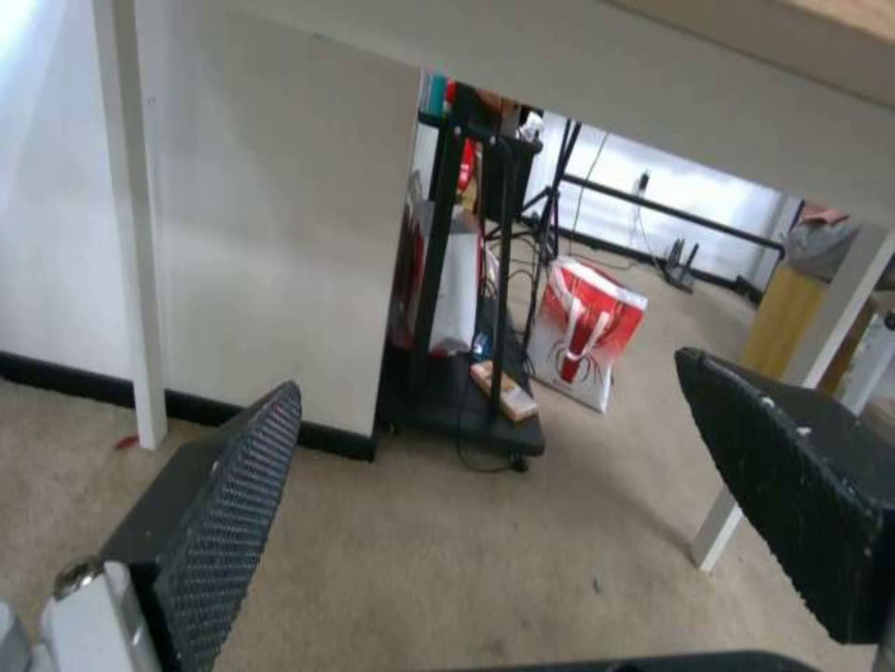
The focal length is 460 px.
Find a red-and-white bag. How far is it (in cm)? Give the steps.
Pixel: (588, 318)
Edges: (537, 315), (623, 349)
Size in the image = √((623 − 537)² + (349 − 315)²) = 92 px
Physical size ≈ 25.9 cm
Distance = focal length × physical size / size in the image = 460 × 25.9 / 92 = 129.5 cm
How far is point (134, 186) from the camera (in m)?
0.694
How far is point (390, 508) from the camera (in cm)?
91.6
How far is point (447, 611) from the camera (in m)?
0.781
